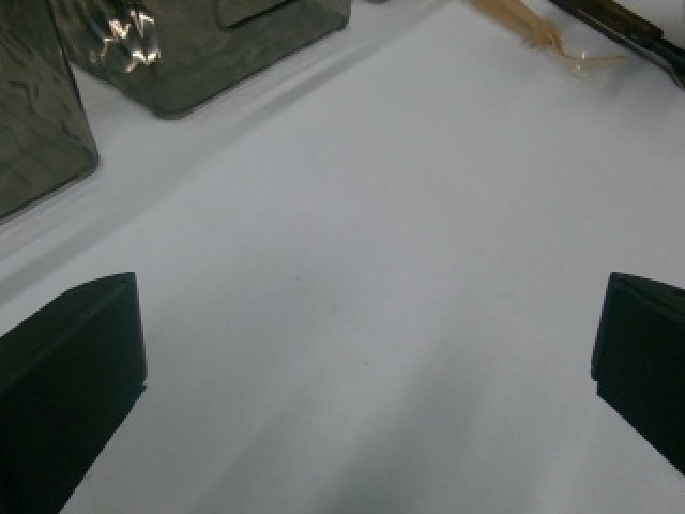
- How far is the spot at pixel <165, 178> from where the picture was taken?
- 19 cm, roughly.
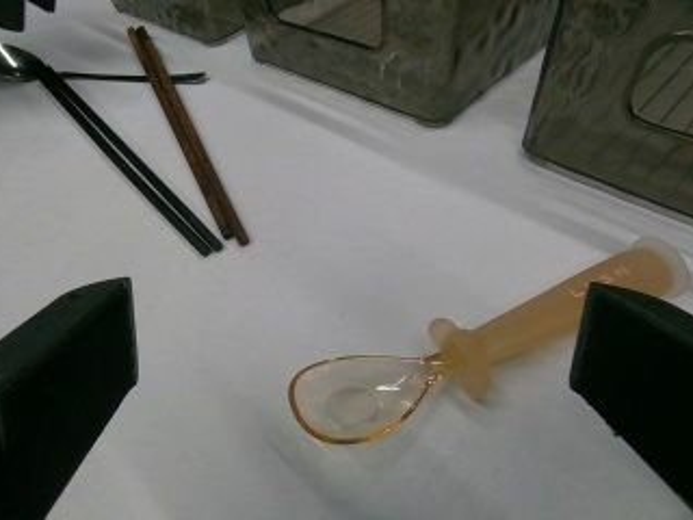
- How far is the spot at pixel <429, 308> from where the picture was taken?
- 17 cm, roughly.
